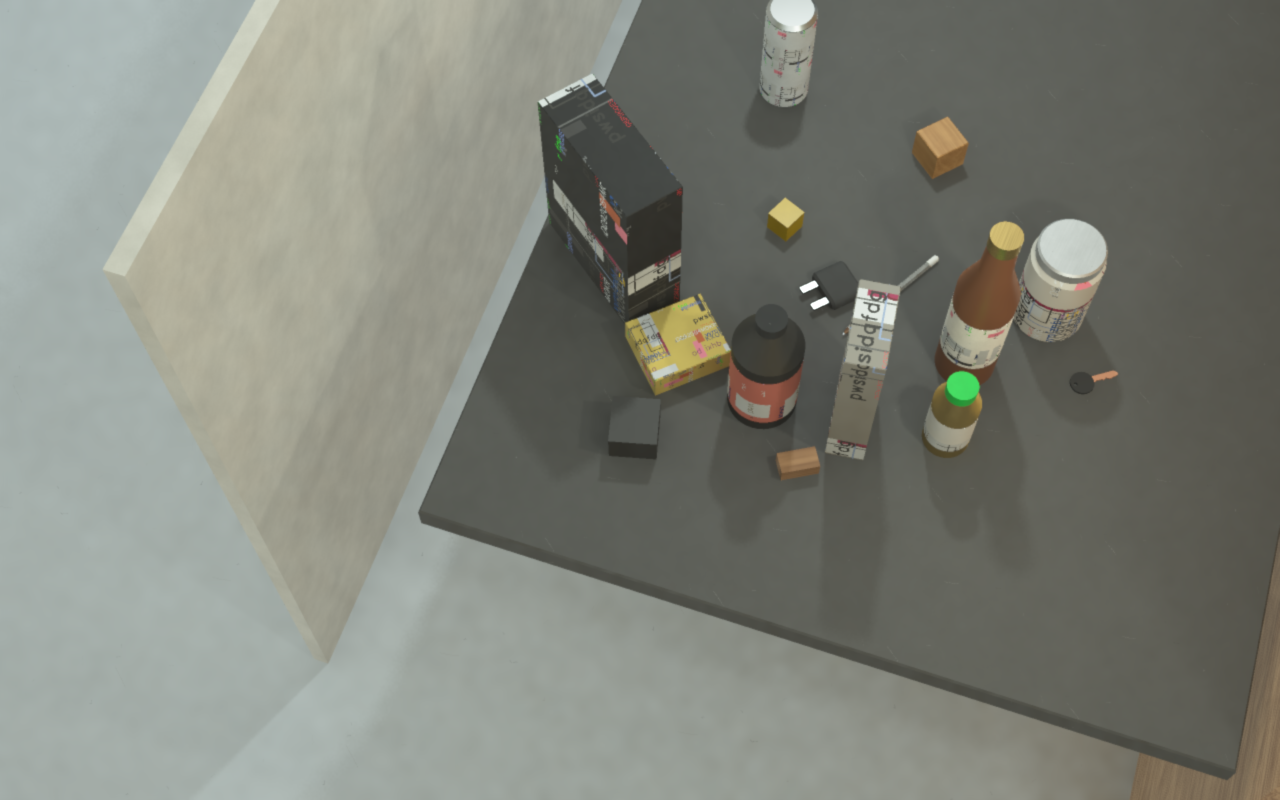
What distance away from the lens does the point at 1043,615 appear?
5.196 ft

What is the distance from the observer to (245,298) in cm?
160.7

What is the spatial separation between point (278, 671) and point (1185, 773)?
1.12 metres

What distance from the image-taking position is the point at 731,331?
67.92 inches

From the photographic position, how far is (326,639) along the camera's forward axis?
217.6 cm

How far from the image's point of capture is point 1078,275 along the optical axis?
1.61 m

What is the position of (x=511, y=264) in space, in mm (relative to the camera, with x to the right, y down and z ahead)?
(-188, -198, 2493)

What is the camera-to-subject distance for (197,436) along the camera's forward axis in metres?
1.63

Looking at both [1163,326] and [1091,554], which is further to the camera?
[1163,326]

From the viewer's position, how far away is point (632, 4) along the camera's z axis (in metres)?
2.71

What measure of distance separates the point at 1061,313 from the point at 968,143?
232 mm

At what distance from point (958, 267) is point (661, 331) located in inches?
12.69

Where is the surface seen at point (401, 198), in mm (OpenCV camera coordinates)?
(-274, -232, 1958)

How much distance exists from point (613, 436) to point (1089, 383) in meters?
0.48

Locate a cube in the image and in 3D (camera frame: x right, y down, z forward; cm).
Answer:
(785, 219), at (15.0, -18.6, 175.5)

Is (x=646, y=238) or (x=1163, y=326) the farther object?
(x=1163, y=326)

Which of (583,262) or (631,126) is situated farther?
(583,262)

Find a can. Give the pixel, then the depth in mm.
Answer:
[787,51], 1765 mm

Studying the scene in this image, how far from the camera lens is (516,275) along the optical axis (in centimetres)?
248.4
